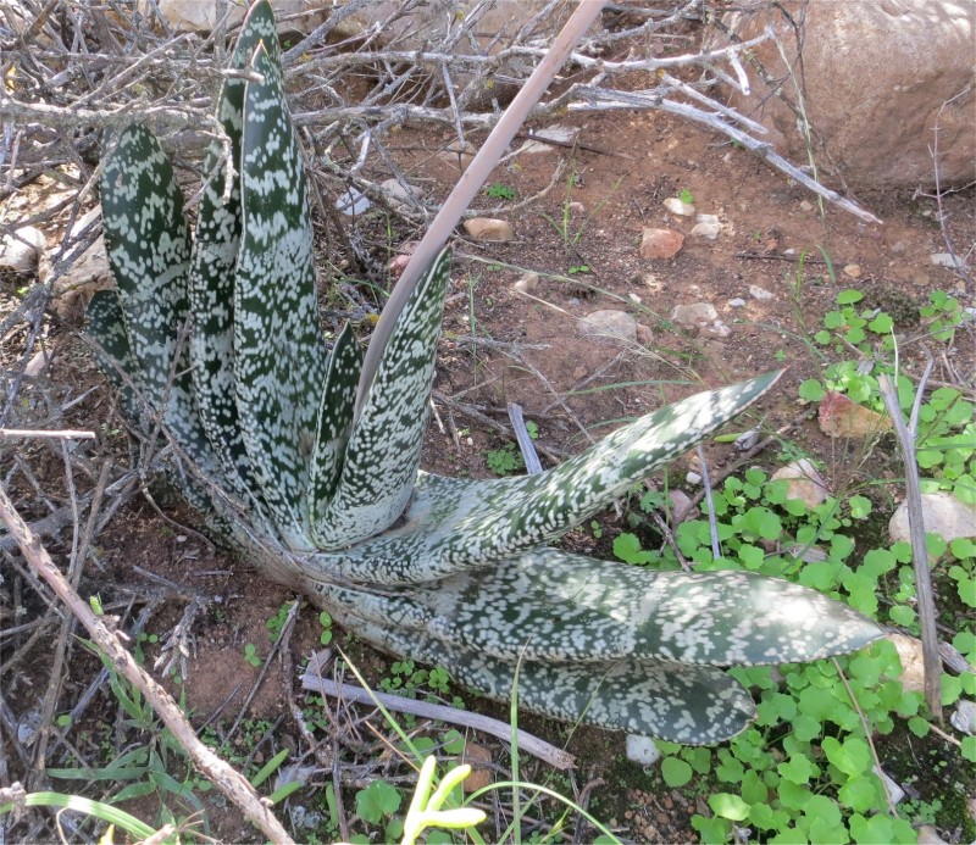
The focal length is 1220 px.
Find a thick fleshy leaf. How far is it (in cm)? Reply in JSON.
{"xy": [616, 611], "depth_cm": 32.9}
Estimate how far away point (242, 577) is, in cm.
40.0
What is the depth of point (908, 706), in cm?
37.5
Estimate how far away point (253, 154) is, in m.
0.316
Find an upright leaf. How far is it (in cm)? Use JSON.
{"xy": [275, 305], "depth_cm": 33.9}
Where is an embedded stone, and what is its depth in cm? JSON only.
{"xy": [849, 417], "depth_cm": 46.6}
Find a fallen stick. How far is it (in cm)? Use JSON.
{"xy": [918, 537], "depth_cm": 36.8}
